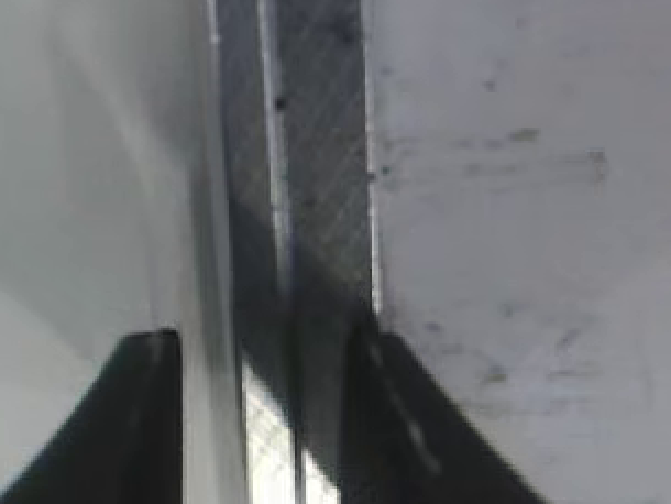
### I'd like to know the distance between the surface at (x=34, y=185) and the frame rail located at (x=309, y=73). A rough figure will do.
33 millimetres

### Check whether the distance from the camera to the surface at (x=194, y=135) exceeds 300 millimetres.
nope

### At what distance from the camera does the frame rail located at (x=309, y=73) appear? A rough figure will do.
113 millimetres

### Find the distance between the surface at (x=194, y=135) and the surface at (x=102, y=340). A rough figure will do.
27 millimetres

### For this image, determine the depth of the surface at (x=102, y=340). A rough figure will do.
126 millimetres

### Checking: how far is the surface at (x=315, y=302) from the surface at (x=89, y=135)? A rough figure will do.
32 millimetres

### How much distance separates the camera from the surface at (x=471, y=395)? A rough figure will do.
133 millimetres

